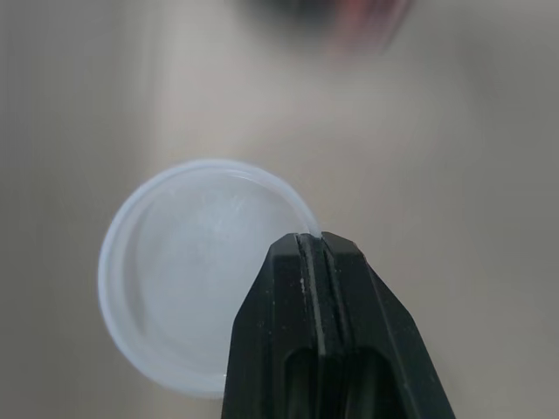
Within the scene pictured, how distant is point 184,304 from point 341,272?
54mm

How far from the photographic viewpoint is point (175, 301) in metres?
0.100

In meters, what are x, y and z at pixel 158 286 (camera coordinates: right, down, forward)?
(-0.035, 0.022, 0.100)

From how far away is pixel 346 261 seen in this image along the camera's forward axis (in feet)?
0.235

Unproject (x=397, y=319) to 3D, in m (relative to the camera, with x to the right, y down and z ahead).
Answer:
(0.022, 0.020, 0.063)

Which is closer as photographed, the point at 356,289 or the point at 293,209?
the point at 356,289

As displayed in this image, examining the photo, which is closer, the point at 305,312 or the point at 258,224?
the point at 305,312

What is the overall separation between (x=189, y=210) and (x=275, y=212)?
1.01 inches

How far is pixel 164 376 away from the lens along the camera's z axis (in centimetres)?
9.5

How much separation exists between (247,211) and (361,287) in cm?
4.9

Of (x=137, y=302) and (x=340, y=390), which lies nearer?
(x=340, y=390)

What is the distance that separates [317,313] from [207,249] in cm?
5.2

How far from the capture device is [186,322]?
10.0cm

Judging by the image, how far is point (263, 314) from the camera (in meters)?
0.064

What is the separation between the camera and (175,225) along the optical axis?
10.3 centimetres

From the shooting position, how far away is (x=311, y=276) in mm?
68

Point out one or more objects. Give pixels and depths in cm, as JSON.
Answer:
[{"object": "lid", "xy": [188, 271], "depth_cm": 10.2}]

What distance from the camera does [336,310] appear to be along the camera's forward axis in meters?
0.062
